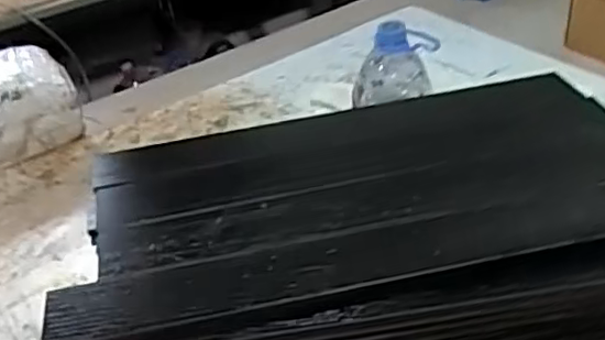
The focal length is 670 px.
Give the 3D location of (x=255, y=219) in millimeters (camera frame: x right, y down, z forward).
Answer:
(-32, 34, 453)

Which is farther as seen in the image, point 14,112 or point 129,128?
point 129,128

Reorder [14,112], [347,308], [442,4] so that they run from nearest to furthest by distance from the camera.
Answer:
1. [347,308]
2. [14,112]
3. [442,4]

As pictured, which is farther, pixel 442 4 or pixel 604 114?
pixel 442 4

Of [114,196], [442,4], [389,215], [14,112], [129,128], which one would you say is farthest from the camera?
[442,4]

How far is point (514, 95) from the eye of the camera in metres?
0.56

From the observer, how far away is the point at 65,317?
390 millimetres

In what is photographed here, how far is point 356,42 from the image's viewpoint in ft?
3.39

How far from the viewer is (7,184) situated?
82.1 centimetres

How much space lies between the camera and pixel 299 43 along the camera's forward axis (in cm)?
107.3

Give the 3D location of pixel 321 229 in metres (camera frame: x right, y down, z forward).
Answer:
(0.013, 0.039, 0.438)

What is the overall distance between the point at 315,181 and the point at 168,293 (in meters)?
0.13

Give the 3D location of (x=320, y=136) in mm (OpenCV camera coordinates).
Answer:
(14, -25, 527)

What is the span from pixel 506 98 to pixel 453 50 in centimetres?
33.9

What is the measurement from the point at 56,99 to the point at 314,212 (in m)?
0.53

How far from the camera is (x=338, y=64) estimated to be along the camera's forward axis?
40.83 inches

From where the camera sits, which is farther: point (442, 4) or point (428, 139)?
point (442, 4)

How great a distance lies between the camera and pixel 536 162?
1.548 ft

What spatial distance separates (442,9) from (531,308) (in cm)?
80.1

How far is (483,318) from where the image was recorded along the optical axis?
403 mm

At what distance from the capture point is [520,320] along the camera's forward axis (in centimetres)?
40.8

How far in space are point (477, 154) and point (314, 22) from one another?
2.203 feet

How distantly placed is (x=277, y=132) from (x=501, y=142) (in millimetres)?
173
